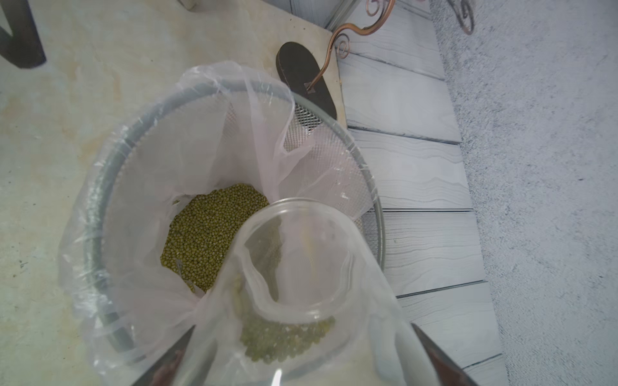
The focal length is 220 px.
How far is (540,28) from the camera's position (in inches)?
13.65

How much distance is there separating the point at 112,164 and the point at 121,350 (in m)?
0.09

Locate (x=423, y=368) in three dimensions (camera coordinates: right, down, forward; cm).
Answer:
(4.2, 5.4, 7.6)

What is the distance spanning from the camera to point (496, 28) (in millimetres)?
396

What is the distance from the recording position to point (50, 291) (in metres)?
0.28

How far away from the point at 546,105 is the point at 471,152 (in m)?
0.12

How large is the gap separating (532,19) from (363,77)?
299 millimetres

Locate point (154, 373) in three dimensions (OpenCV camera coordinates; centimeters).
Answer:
(-4.7, 4.8, 6.7)

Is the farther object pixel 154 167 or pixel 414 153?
pixel 414 153

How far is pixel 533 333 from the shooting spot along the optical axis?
1.261 feet

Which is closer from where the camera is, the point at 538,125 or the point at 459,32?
the point at 538,125

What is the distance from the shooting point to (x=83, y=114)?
322 mm

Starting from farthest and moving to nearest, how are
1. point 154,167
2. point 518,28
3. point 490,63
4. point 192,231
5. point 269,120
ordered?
point 490,63 > point 518,28 > point 192,231 > point 269,120 > point 154,167

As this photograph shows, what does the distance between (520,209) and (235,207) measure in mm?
508

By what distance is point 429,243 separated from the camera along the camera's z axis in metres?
0.47

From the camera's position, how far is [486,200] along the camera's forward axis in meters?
0.43

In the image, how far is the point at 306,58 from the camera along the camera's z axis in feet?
1.77
